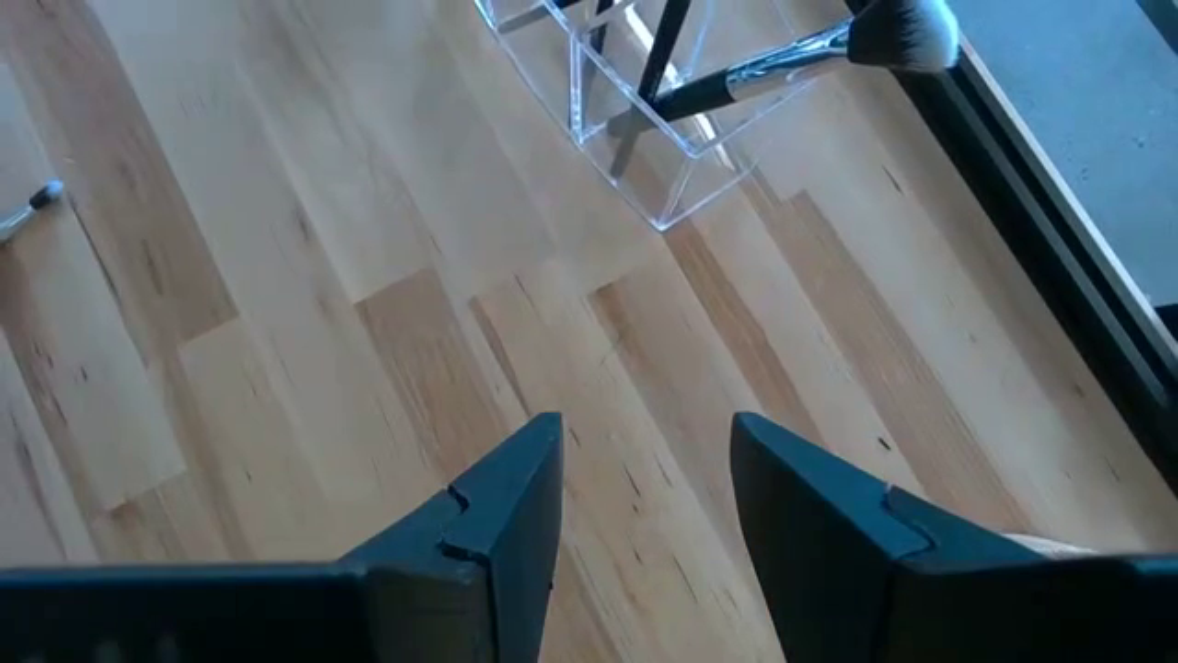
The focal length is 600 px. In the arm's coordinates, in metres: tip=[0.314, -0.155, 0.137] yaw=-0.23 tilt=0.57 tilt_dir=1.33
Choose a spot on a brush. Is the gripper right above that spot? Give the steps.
Brush: at (50, 192)
Spot straight below the gripper: (625, 453)
Error right in the image ≈ -0.247 m
Error up in the image ≈ 0.108 m
Image right, in the arm's axes = (cos(yaw), sin(yaw)) = (cos(-0.23), sin(-0.23)) = (0.974, -0.228)
Image up, in the arm's axes = (-sin(yaw), cos(yaw)) = (0.228, 0.974)
Move = error right * image right + error up * image up = -0.247 * (0.974, -0.228) + 0.108 * (0.228, 0.974) = (-0.216, 0.162) m
Goal = tip + move = (0.314, -0.155) + (-0.216, 0.162) = (0.098, 0.007) m
Length of the move = sqrt((-0.216)^2 + 0.162^2) = 0.270 m
Lined up (within 0.02 m)? 0.270 >= 0.02, so no
